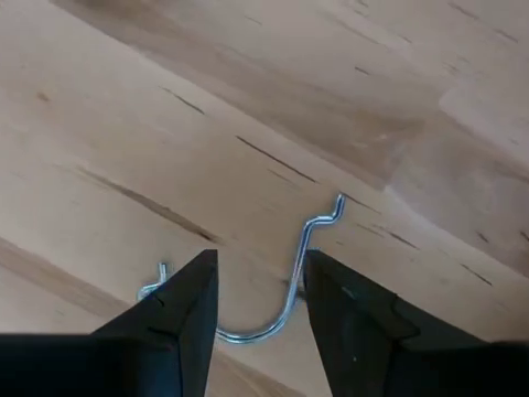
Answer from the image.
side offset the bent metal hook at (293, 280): 15 millimeters right.
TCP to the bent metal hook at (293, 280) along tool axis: 25 millimeters.
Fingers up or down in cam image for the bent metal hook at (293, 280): Down.
